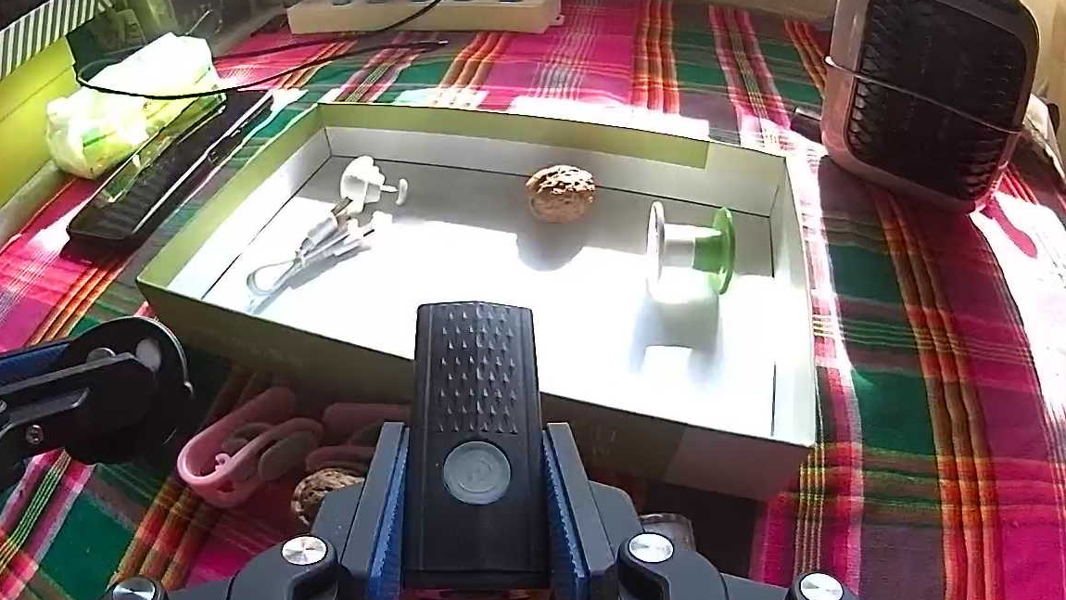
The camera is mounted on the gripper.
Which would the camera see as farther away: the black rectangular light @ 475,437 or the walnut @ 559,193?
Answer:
The walnut.
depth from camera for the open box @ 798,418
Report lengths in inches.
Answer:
5.7 in.
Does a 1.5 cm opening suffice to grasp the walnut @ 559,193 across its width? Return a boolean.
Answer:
False
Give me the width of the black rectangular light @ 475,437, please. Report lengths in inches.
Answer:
1.0 in.
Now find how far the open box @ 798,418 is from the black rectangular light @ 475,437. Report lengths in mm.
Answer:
101 mm.
